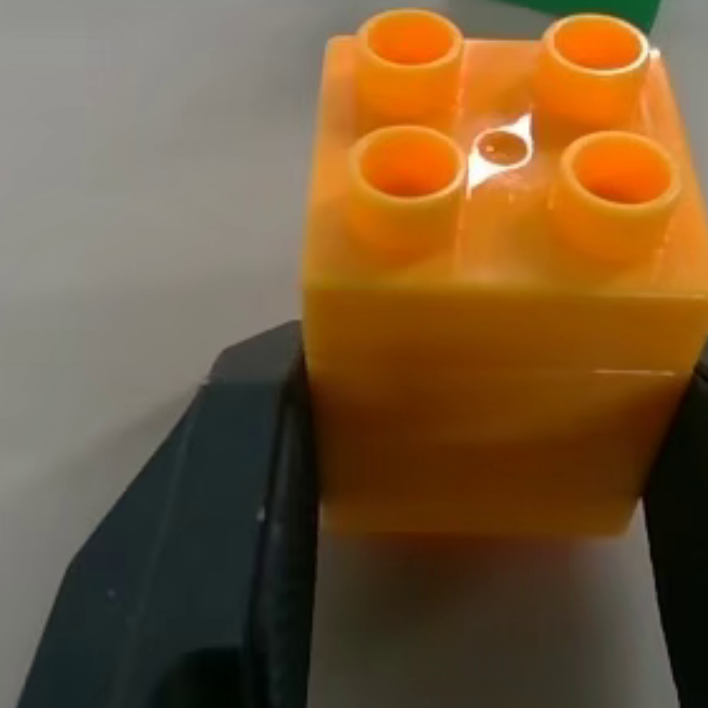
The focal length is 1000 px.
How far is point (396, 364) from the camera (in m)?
0.081
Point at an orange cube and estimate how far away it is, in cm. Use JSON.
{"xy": [512, 275], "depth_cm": 7.6}
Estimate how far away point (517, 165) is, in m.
0.084
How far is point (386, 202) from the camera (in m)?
0.073
